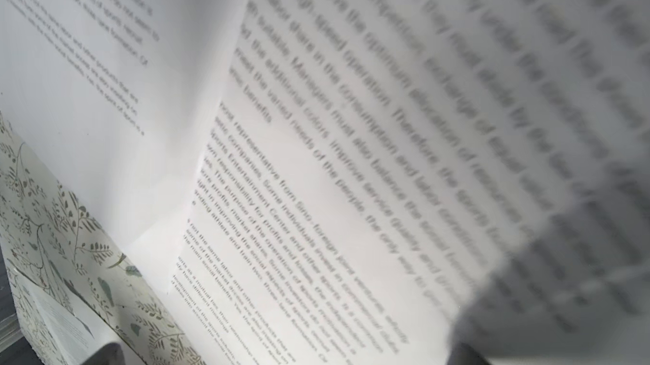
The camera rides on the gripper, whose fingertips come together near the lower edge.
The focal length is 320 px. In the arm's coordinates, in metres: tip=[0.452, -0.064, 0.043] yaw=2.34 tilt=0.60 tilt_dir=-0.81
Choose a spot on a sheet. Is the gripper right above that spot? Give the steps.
Sheet: pixel (481, 168)
Going straight down, the gripper lands at: (334, 291)
Offset right in the image: about 0.034 m
Offset up in the image: about 0.056 m
Image right, in the arm's axes = (cos(yaw), sin(yaw)) = (cos(2.34), sin(2.34)) = (-0.696, 0.718)
Image up, in the arm's axes = (-sin(yaw), cos(yaw)) = (-0.718, -0.696)
Move = offset right * image right + offset up * image up = 0.034 * (-0.696, 0.718) + 0.056 * (-0.718, -0.696) = (-0.064, -0.015) m
New position = tip + move = (0.452, -0.064) + (-0.064, -0.015) = (0.388, -0.079) m
Length of the move = sqrt((-0.064)^2 + (-0.015)^2) = 0.066 m
Lined up (within 0.02 m)? 0.066 >= 0.02, so no
